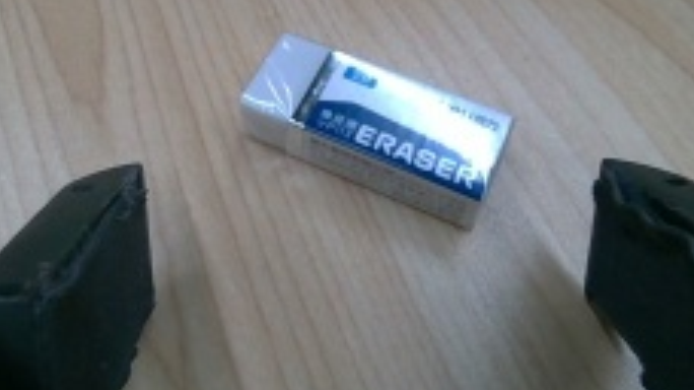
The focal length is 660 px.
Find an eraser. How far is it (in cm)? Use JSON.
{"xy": [409, 138], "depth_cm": 10.5}
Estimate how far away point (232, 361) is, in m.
0.10
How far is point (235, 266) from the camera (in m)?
0.11
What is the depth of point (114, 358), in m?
0.07
